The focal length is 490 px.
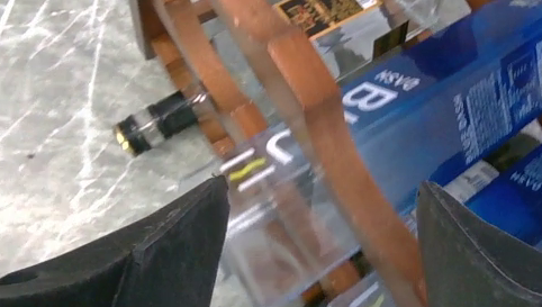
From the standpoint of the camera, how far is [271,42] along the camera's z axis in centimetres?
16.4

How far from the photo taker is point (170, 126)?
1.227 feet

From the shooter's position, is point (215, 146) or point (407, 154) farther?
point (215, 146)

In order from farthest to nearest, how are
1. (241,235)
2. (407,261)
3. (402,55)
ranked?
(402,55), (241,235), (407,261)

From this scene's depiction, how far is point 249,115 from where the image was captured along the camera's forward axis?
27.1 centimetres

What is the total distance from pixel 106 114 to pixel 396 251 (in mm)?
298

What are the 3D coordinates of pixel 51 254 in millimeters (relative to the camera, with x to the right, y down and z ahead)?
(-160, 74, 387)

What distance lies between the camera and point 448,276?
100 millimetres

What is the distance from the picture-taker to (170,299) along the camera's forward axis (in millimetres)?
105

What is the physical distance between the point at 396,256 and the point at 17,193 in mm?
315

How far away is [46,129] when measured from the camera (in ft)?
1.305

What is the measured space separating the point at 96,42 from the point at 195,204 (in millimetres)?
330

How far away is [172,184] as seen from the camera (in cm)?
40.9

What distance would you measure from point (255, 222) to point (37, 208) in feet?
0.768

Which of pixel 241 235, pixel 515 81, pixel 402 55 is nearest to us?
pixel 241 235

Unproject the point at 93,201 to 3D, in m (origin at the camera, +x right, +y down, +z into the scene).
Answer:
(-0.133, 0.036, 0.397)

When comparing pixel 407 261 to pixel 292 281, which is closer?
pixel 407 261

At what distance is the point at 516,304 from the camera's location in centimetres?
6.0

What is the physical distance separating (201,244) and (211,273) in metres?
0.015

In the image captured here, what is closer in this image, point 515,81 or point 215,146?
point 515,81

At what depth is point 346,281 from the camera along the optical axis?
263mm

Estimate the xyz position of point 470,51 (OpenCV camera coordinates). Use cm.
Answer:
(11.0, -5.6, 25.4)

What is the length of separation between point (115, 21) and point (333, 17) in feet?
0.599
